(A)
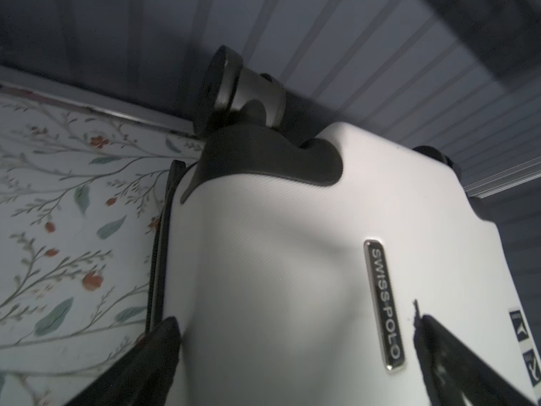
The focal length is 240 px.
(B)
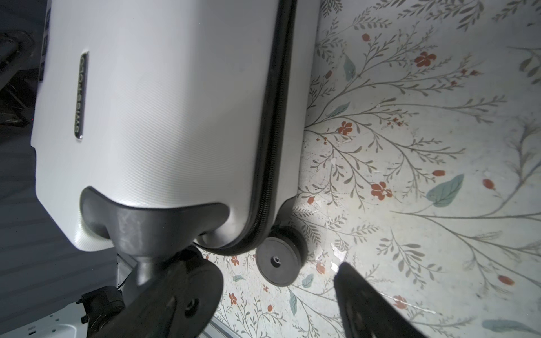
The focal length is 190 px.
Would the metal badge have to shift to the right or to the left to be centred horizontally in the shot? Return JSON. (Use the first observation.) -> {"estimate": "left"}
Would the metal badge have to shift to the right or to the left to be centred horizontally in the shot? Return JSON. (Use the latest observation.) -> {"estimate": "right"}
